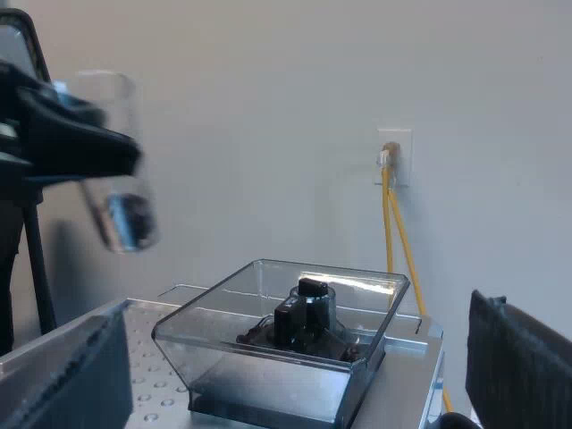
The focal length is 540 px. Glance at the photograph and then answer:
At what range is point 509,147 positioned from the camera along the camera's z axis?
1055mm

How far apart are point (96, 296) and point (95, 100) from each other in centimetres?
126.1

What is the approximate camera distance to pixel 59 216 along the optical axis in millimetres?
1482

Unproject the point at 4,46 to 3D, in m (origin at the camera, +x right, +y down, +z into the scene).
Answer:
(-0.448, -0.275, 0.849)

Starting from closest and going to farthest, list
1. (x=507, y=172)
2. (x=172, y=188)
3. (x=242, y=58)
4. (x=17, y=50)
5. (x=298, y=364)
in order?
(x=298, y=364)
(x=17, y=50)
(x=507, y=172)
(x=242, y=58)
(x=172, y=188)

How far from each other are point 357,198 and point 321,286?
2.655 ft

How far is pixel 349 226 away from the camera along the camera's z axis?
120.1cm

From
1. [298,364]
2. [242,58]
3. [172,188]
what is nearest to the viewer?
[298,364]

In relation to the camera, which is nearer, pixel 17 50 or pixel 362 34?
pixel 17 50

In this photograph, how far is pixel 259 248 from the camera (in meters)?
1.298

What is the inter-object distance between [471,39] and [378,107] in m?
0.211

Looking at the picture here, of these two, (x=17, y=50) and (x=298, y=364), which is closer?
(x=298, y=364)

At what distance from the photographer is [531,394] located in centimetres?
8.5

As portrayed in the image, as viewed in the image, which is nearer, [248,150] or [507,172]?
[507,172]

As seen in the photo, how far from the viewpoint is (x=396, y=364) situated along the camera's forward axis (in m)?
0.404

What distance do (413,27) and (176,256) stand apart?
775 mm

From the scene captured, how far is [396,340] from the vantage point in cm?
43.0

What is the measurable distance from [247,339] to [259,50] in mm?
907

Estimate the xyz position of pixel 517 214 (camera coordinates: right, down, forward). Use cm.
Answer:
(43.8, -2.0, 107.5)

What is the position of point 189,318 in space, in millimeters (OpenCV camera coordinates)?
(-67, 61, 351)

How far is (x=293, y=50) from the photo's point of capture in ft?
3.757

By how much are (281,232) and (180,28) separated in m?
0.511

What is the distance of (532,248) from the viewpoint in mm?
1078
